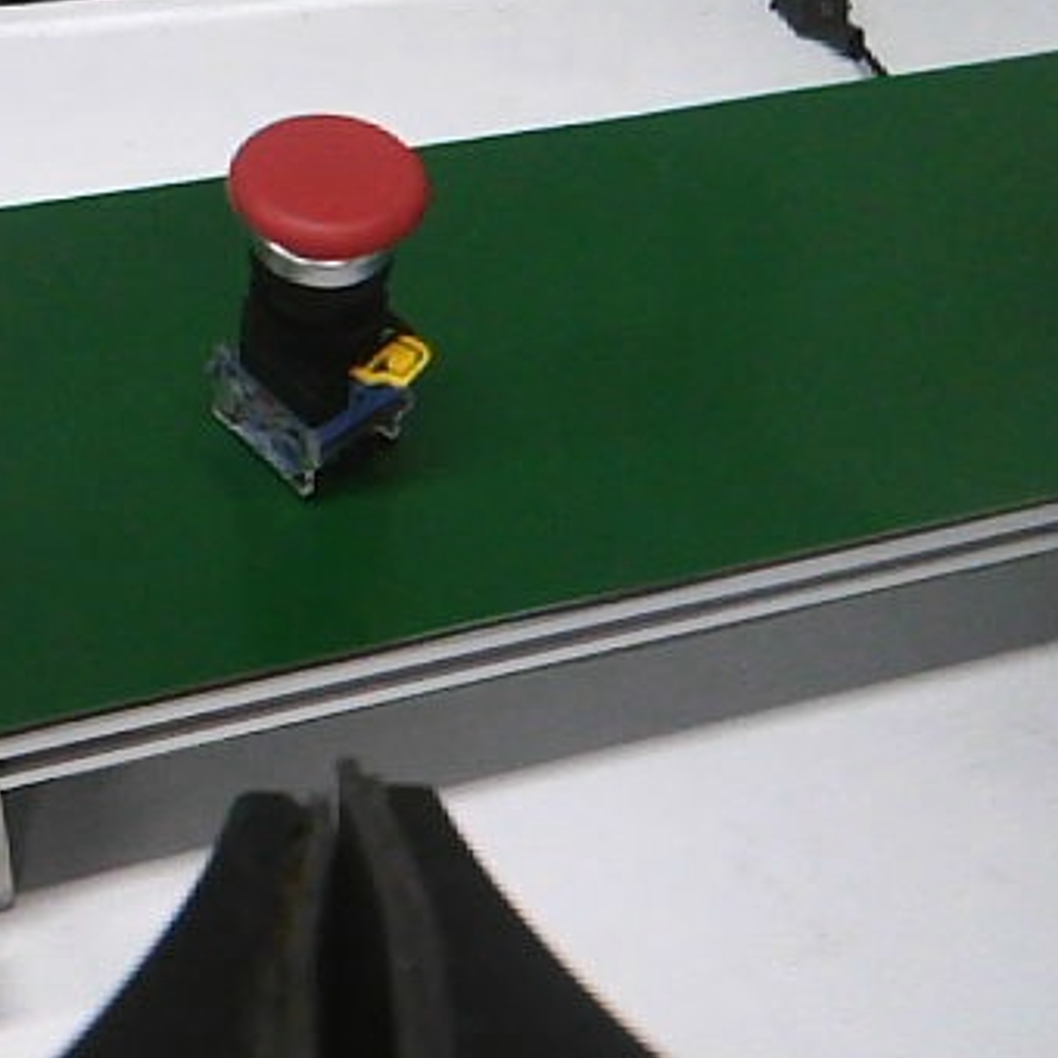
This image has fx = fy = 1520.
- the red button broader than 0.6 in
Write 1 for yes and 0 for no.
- 1
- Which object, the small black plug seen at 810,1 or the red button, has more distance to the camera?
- The small black plug.
